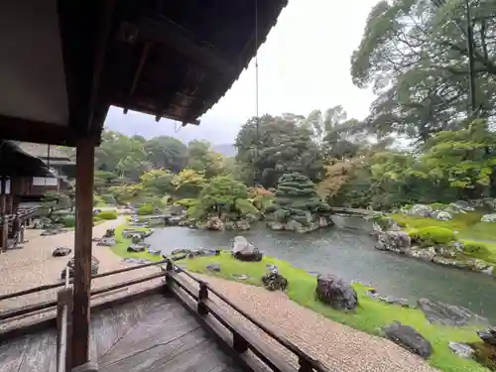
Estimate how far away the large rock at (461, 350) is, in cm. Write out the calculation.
Edges: (448, 345), (474, 351)
Physical span ≈ 34.1 cm
Span in pixels = √((474 − 448)² + (351 − 345)²) = 27 px
Focal length ≈ 250 px
Depth = focal length × physical span / span in pixels = 250 × 34.1 / 27 = 315.7 cm
